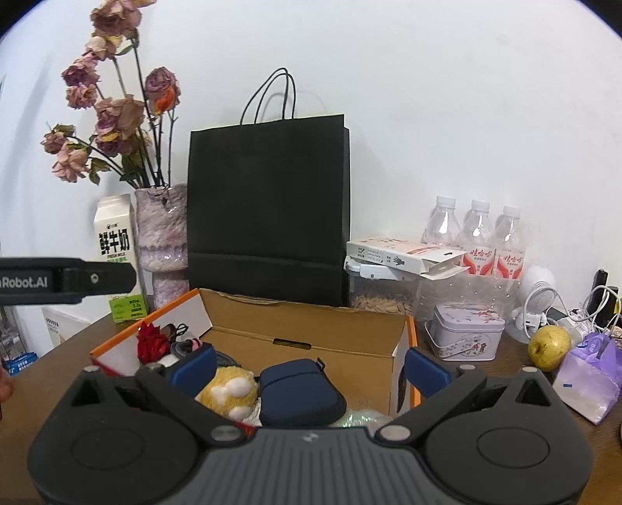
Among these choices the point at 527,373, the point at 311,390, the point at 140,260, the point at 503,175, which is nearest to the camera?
the point at 527,373

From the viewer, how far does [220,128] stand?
37.4 cm

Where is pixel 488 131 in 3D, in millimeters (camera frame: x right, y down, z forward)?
(299, -251, 374)

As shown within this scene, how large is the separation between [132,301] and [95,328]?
96 mm

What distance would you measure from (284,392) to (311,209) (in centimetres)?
23.4

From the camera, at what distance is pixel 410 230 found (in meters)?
0.46

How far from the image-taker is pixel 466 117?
37.6 cm

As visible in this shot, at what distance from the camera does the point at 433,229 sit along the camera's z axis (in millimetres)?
426

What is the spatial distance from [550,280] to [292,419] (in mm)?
458

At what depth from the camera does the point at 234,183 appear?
0.39 metres

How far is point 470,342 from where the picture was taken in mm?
355

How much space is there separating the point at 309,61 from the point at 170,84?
248 millimetres

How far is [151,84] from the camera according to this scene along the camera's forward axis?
0.28 m

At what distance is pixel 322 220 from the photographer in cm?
37.0

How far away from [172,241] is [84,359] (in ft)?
0.81

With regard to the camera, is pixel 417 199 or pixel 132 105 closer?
pixel 132 105

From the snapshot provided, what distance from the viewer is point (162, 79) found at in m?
0.29

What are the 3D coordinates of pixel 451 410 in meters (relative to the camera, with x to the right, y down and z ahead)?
(0.036, 0.033, 0.063)

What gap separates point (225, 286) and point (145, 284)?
0.683 ft

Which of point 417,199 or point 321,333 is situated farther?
point 417,199

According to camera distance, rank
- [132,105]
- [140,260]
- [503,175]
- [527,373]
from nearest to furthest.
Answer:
1. [527,373]
2. [132,105]
3. [503,175]
4. [140,260]

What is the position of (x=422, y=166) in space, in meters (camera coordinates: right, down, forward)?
(0.182, -0.186, 0.423)

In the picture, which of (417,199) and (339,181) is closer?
(339,181)
